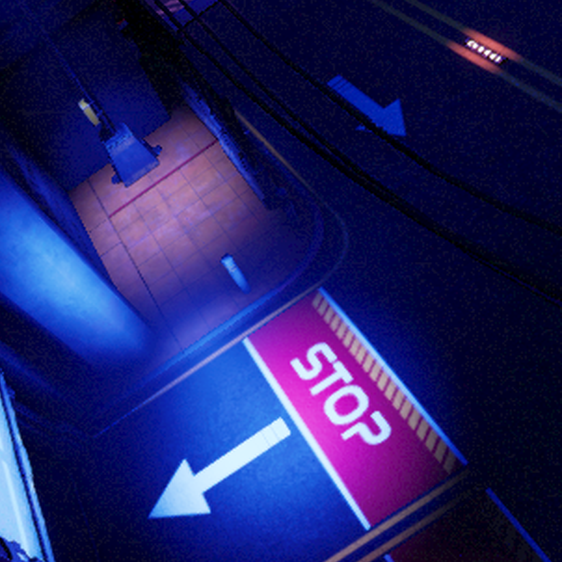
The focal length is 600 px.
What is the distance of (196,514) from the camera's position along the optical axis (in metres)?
9.77

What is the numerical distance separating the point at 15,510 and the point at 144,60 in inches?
564

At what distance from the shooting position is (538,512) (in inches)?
327

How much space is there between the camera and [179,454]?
34.6 feet

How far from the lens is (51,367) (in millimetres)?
12025

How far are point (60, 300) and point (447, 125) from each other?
857cm

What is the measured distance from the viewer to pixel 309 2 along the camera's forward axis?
685 inches

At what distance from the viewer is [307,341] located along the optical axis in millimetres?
11107

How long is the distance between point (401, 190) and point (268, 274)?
314cm

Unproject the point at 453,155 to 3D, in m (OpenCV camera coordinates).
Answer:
(3.37, -2.40, 12.60)

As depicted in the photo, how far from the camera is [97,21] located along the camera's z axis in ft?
45.6

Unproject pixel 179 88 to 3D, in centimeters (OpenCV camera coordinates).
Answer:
(-275, -496, 1628)

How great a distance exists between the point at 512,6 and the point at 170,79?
8293 millimetres

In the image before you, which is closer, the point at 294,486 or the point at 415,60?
the point at 294,486

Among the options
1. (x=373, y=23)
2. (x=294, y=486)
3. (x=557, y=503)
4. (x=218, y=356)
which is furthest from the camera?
(x=373, y=23)

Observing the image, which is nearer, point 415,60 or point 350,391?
point 350,391

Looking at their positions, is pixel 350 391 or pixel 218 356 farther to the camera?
pixel 218 356

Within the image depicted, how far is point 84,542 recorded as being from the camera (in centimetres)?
972

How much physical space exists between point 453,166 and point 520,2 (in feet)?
15.7

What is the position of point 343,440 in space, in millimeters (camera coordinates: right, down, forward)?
(1012, 2695, 9774)

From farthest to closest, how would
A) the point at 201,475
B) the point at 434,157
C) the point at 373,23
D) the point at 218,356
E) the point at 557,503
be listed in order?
1. the point at 373,23
2. the point at 434,157
3. the point at 218,356
4. the point at 201,475
5. the point at 557,503

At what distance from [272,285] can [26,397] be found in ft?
16.7

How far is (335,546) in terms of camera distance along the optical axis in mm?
8797
